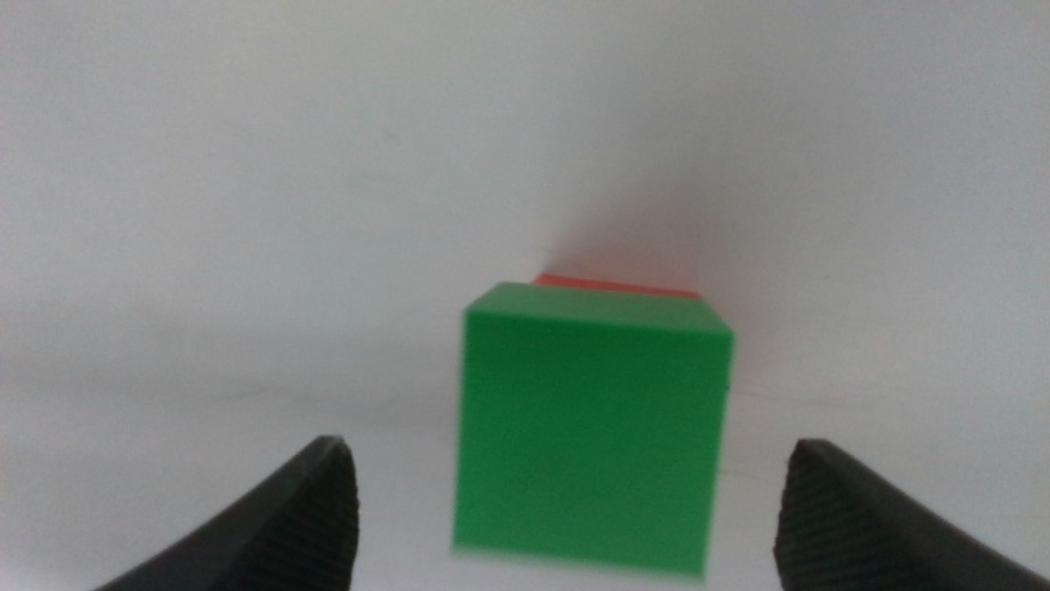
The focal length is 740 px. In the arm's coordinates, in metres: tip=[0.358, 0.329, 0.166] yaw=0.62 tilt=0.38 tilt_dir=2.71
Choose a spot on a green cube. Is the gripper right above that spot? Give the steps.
Green cube: pixel (596, 366)
Where the gripper would land: (585, 454)
Offset right in the image ≈ 0.001 m
Offset up in the image ≈ 0.017 m
Image right, in the arm's axes = (cos(yaw), sin(yaw)) = (cos(0.62), sin(0.62)) = (0.814, 0.581)
Image up, in the arm's axes = (-sin(yaw), cos(yaw)) = (-0.581, 0.814)
Move = offset right * image right + offset up * image up = 0.001 * (0.814, 0.581) + 0.017 * (-0.581, 0.814) = (-0.009, 0.014) m
Target = tip + move = (0.358, 0.329) + (-0.009, 0.014) = (0.349, 0.343) m
Distance to move = sqrt((-0.009)^2 + 0.014^2) = 0.017 m
Lined up (within 0.02 m)? 0.017 < 0.02, so yes
